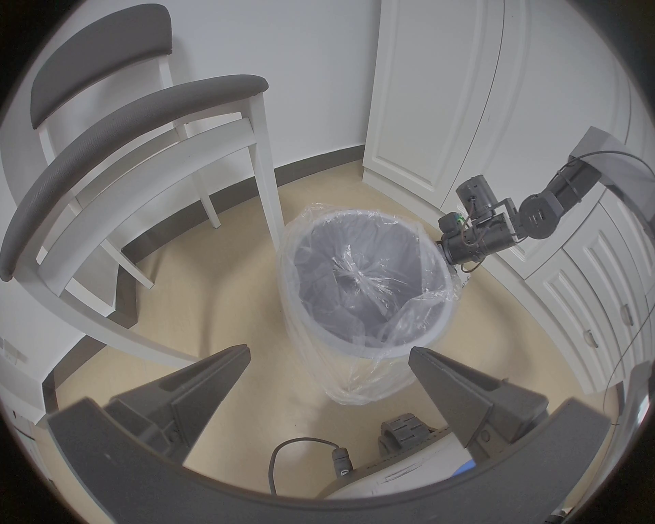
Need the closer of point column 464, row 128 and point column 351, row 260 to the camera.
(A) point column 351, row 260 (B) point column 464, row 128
A
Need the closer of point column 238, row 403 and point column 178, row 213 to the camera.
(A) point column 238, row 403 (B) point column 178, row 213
A
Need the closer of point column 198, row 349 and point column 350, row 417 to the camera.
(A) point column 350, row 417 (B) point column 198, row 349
A
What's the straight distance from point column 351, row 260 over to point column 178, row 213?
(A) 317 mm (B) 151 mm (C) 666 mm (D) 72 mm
C
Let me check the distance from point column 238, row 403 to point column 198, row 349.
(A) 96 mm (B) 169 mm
B
